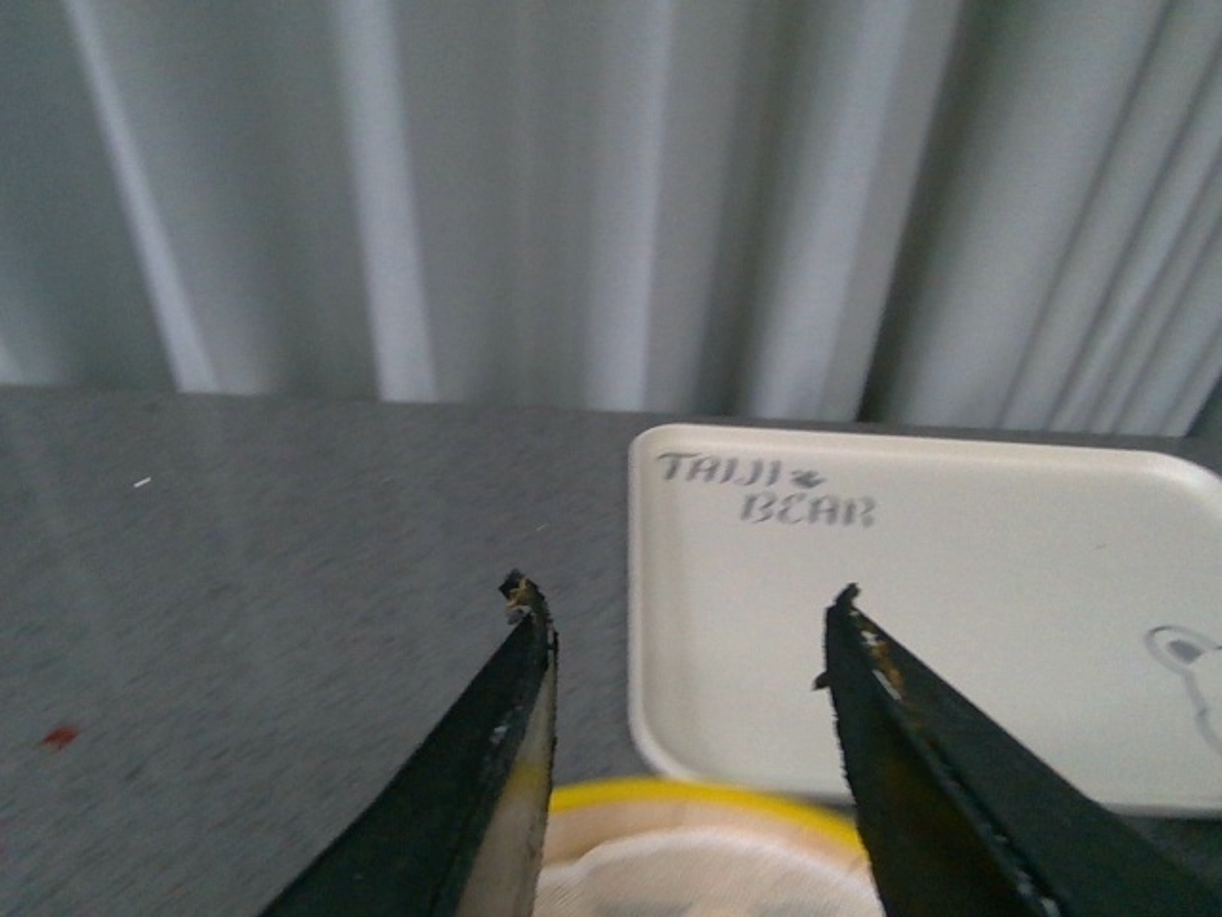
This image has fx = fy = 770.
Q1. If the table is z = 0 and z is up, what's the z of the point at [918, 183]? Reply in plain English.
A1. Its height is 178 mm.

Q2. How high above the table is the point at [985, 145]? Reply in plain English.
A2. It's 202 mm up.

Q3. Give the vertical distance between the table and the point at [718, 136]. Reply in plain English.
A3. It's 198 mm up.

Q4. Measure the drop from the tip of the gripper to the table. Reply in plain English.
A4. The tips are 186 mm up.

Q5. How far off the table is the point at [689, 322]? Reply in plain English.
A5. It's 80 mm up.

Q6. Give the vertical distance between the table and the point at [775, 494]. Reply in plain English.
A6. Its height is 0 mm.

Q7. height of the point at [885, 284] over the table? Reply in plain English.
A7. It's 115 mm up.

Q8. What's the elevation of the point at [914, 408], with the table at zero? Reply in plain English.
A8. Its height is 19 mm.

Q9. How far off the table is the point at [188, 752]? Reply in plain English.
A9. It's 0 mm up.

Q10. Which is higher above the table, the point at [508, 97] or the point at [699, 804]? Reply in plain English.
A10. The point at [508, 97] is higher.

